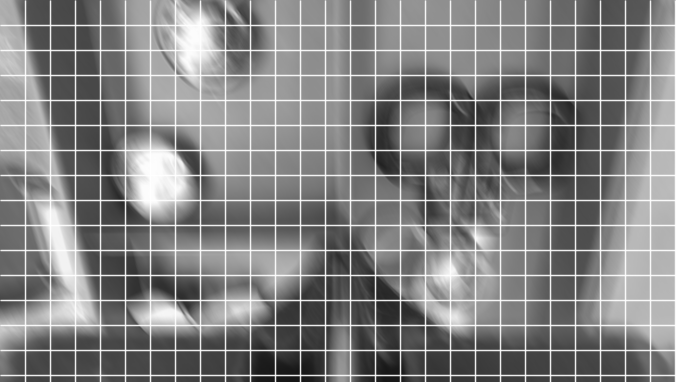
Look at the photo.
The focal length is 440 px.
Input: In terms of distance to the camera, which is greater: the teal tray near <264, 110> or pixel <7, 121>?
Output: pixel <7, 121>
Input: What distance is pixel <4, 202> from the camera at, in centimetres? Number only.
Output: 12.8
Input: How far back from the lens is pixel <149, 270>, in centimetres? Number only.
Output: 15.4
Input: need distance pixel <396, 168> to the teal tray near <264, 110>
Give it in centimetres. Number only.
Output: 4.5
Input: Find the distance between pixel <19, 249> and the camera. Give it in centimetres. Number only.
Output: 13.3
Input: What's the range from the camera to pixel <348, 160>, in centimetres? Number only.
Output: 14.3
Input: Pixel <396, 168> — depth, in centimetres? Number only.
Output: 13.8
